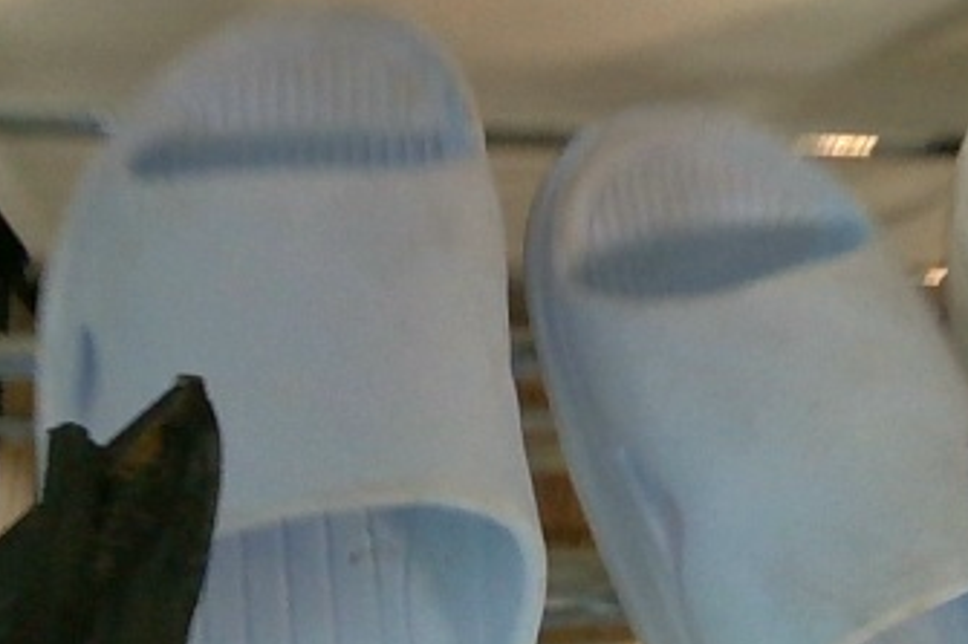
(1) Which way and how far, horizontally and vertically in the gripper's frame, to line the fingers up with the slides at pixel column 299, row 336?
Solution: Move the gripper 42 mm left and 58 mm down.
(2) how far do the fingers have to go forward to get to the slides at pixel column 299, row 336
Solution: 86 mm forward.
